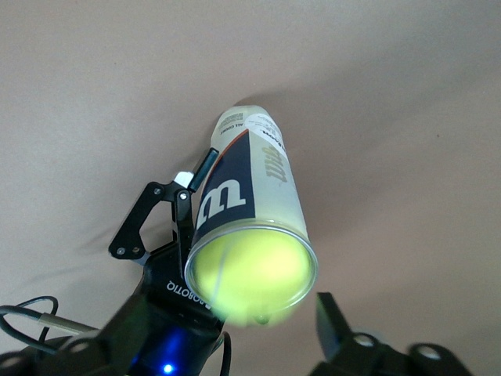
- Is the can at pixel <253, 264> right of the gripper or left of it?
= right
